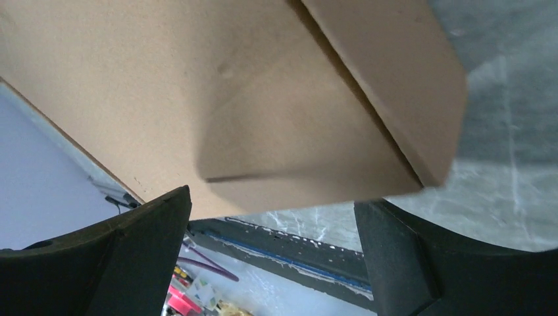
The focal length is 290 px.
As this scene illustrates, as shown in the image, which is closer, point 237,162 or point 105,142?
point 237,162

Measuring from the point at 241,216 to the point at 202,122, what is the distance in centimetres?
24.1

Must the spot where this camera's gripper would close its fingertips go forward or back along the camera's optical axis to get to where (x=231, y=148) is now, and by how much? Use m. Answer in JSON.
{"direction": "back", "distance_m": 0.034}

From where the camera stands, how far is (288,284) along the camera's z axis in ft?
1.358

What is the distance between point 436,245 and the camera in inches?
2.84

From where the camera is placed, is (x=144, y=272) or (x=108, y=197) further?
(x=108, y=197)

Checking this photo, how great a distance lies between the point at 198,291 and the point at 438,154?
0.921 metres

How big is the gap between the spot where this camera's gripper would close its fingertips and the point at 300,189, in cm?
4.1

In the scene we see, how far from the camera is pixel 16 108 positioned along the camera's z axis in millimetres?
588

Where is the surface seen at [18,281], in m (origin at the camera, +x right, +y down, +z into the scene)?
(-0.050, 0.023, 0.053)

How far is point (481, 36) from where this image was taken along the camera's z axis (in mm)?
99

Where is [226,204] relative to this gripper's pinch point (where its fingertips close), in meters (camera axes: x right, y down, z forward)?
(-0.026, 0.008, 0.011)

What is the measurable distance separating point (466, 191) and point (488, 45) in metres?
0.077

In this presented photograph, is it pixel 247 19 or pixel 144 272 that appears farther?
pixel 144 272

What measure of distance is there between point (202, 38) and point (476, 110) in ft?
0.360

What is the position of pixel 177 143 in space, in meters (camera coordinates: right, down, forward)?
(-0.051, -0.006, 0.137)

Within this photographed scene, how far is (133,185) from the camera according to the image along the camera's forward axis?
24.3 cm

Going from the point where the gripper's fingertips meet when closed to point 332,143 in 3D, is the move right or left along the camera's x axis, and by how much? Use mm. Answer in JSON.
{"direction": "right", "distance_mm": 20}

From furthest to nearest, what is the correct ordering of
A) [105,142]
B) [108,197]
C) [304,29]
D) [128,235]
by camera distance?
[108,197]
[105,142]
[128,235]
[304,29]

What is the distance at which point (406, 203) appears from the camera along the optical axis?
17.6cm

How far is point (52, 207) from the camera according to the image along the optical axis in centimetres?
64.5

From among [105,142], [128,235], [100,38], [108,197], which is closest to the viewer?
[128,235]

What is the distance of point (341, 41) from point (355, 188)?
4.9 cm

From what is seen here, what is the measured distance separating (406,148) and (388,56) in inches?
0.97

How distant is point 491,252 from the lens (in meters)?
0.061

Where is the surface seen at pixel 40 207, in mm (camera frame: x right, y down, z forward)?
(-542, 112, 627)

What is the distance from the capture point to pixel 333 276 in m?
0.309
